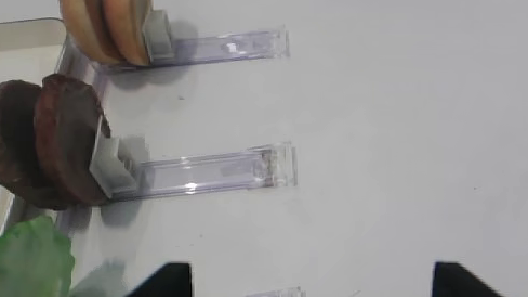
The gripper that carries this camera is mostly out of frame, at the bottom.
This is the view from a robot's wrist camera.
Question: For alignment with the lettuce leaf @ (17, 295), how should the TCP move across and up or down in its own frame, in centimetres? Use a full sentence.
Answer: The in-plane displacement from the gripper axis to the lettuce leaf @ (17, 295) amounts to 14.7 cm to the left and 8.1 cm down.

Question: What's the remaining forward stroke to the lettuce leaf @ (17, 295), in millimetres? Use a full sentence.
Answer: Counting only the direction the gripper points, the lettuce leaf @ (17, 295) is ahead of the jaw tips by 126 mm.

